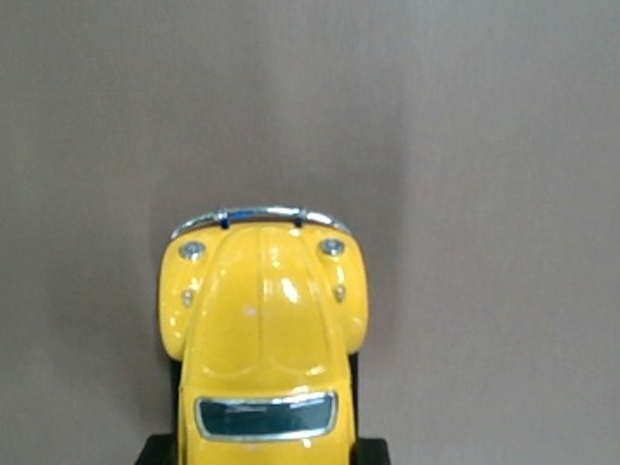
How far would I have to move to get from the yellow beetle car located at x=263, y=438 to the spot at pixel x=238, y=183 in a straight line?
Best guess: 5.8 cm.
How far would I have to move to get from the spot at pixel x=197, y=75 to the spot at pixel x=370, y=229 in a straight line?
Best guess: 5.4 cm.
How far would I have to move to get from the spot at pixel x=120, y=257 to the spot at pixel x=459, y=380 in a straight line?
Best guess: 8.7 cm.
How far would I have to move to get from the spot at pixel x=184, y=13 to the spot at pixel x=162, y=146 in a straight line?
Best guess: 3.1 cm.
Are the camera and the yellow beetle car located at x=263, y=438 separated by more than 20 cm? Reply YES or NO.
NO
